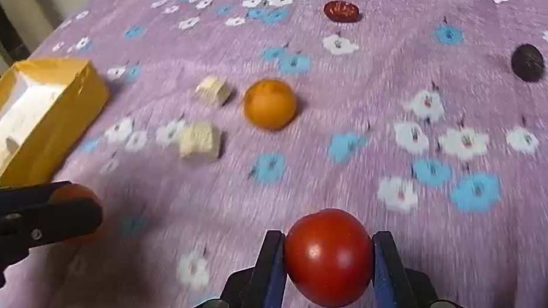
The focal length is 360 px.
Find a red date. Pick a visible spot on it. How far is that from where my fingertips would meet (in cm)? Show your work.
Where the fingertips would meet: pixel (327, 246), depth ≈ 12.9 cm
Red date: pixel (342, 11), depth ≈ 27.0 cm
Forward = object depth − fingertip depth = 27.0 − 12.9 = 14.1 cm
Right of the fingertips ≈ 1.3 cm
Down from the fingertips ≈ -14.4 cm
Total distance = √(forward² + right² + down²) = √(14.1² + 1.3² + (-14.4)²) = 20.2 cm
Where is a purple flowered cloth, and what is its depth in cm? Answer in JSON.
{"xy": [444, 86], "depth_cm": 21.2}
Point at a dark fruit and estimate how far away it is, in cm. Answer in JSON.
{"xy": [528, 61], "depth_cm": 19.6}
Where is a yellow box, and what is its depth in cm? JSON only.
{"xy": [58, 106], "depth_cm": 22.6}
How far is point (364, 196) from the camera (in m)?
0.174
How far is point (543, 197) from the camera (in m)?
0.154
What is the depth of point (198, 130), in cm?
19.7
